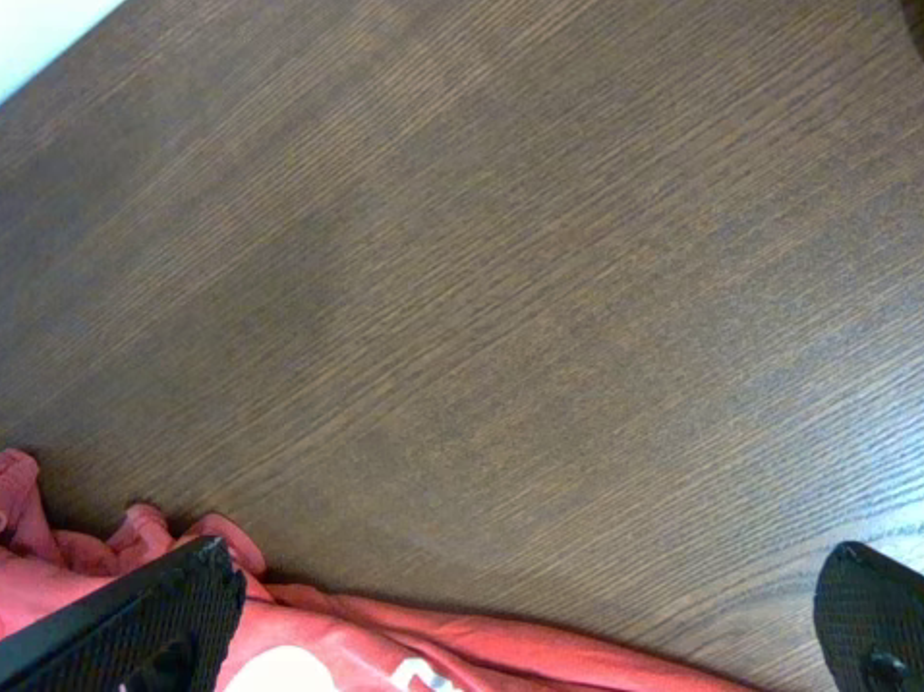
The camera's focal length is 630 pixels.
**Question:** How far should you strafe to line up with the cloth located at (4, 567), in cm?
**Answer:** 24.1 left

**Question:** What's the approach-axis offset to the cloth located at (4, 567) from the fingertips, in cm? Number only.
**Answer:** 14.3

